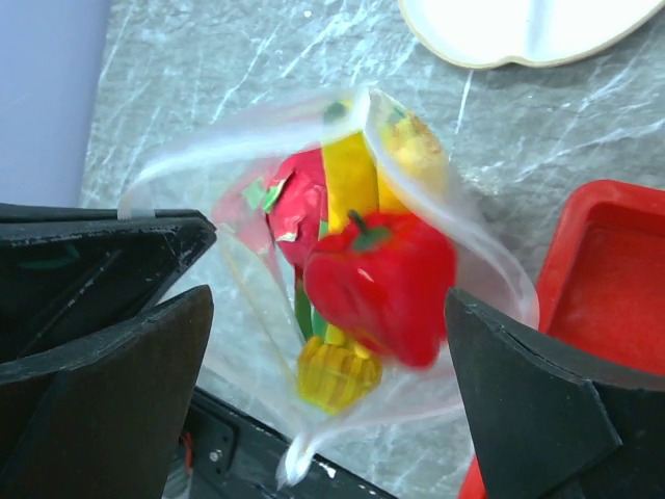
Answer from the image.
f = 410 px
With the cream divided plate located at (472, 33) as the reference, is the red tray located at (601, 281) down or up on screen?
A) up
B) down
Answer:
B
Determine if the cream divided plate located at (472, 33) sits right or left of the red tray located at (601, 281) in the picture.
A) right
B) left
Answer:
B
